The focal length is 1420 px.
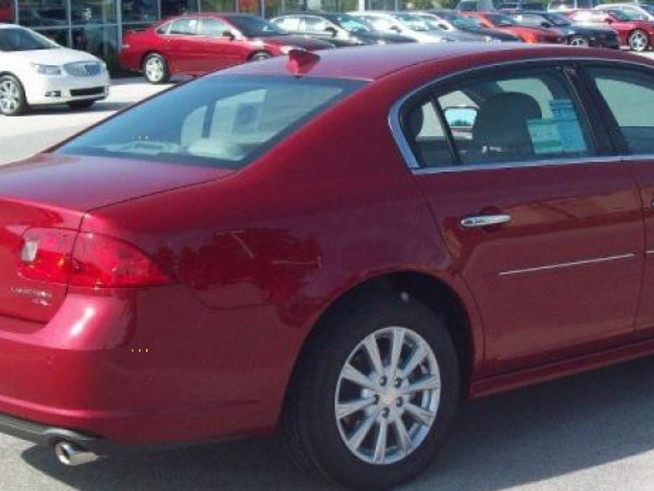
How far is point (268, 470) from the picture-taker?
542 cm

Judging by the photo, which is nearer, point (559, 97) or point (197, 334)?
point (197, 334)

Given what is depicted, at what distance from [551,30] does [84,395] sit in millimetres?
37086

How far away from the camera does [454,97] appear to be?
18.1ft

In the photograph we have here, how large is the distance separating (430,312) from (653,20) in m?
42.2

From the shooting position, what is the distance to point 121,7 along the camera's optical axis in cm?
3667

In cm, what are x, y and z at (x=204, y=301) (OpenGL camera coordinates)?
(-39, -18, -461)

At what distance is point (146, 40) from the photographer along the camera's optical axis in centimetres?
3129

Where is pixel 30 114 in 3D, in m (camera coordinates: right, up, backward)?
(-4.85, 2.15, -23.75)

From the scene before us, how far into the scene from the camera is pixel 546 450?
18.2 ft

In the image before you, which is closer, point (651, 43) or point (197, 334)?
point (197, 334)

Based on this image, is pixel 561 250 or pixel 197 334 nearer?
pixel 197 334

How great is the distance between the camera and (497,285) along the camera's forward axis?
5308mm

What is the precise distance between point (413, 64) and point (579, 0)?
5480cm

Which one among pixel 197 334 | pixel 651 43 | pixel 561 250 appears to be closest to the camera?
pixel 197 334

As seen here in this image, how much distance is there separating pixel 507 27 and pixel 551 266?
3573 centimetres

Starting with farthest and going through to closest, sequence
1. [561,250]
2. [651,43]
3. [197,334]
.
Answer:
[651,43], [561,250], [197,334]

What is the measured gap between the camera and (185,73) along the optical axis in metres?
30.7

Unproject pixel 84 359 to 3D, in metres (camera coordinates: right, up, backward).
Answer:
(-0.76, -0.36, -4.52)

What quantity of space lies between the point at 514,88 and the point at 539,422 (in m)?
1.40

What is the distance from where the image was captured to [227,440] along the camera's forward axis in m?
4.78

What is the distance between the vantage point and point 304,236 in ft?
15.9

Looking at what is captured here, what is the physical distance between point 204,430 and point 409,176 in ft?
3.98
